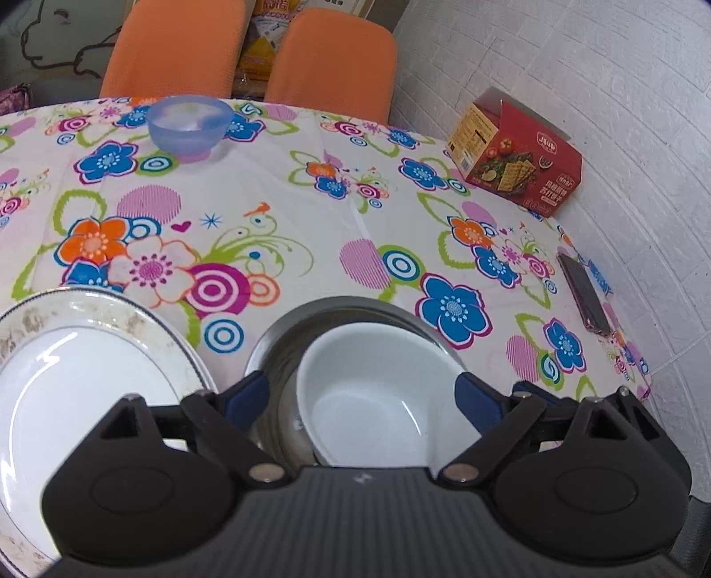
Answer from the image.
Prompt: What distance is there between the surface at column 494, row 95 and the surface at column 98, row 233 (centimetres)?
Response: 58.4 cm.

Prompt: Of the surface at column 342, row 554 and the surface at column 98, row 233, which one is farther from the camera?
Response: The surface at column 98, row 233.

Prompt: the depth at the surface at column 314, row 75 (centimetres)?
Response: 74.3 cm.

Prompt: how far away is the surface at column 601, row 118 from the surface at column 342, row 554
I need it in centimetres.
Response: 73.9 cm.

Prompt: I want to know how far the surface at column 464, row 76 is from the camera. I need it in centimetres.
Response: 76.9 cm.

